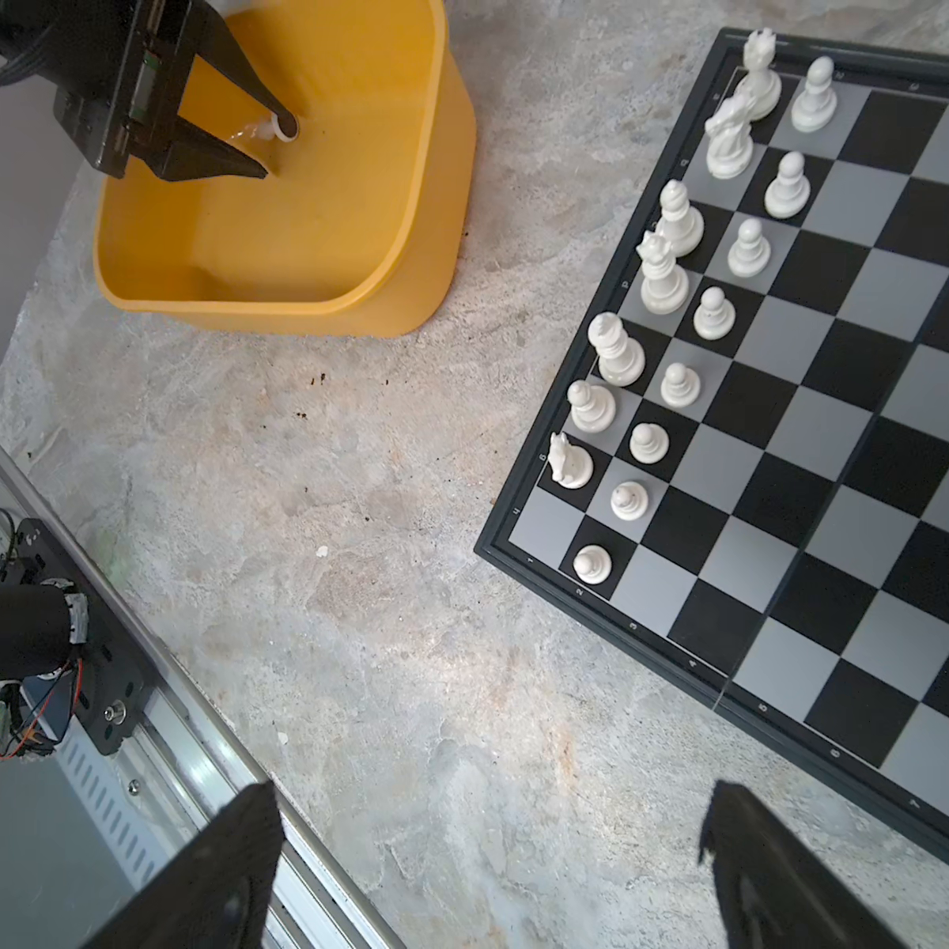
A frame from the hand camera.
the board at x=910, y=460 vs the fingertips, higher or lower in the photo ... higher
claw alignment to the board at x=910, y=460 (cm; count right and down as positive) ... [15.9, -1.4]
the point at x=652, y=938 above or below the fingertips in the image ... below
